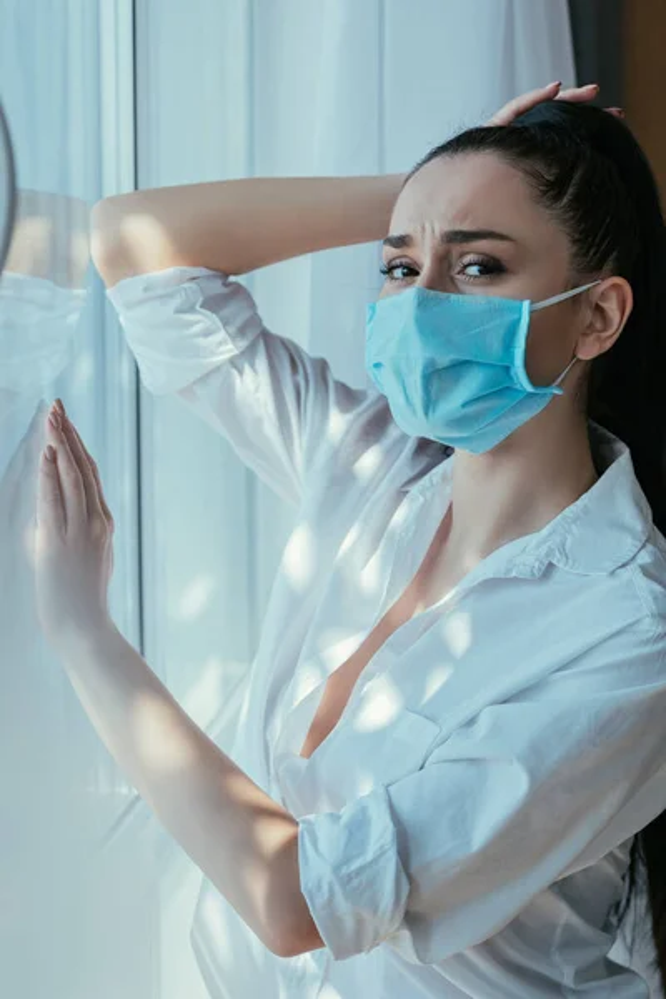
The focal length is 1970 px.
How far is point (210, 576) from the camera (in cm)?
193.0
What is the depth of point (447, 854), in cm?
122.0
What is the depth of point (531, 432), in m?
1.420
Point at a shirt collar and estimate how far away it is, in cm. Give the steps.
Location: (585, 520)
Edges: (402, 490), (651, 520)
Size in the image = sqrt((651 - 402)^2 + (520 - 490)^2) = 251 px
Physical size ≈ 17.5 cm
Distance = focal length * physical size / size in the image = 1970 * 17.5 / 251 = 137.4 cm
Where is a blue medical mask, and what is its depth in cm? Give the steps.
Location: (457, 365)
Edges: (367, 338), (561, 393)
Size in the image = sqrt((561 - 367)^2 + (393 - 338)^2) = 202 px
Physical size ≈ 14.1 cm
Distance = focal length * physical size / size in the image = 1970 * 14.1 / 202 = 137.5 cm
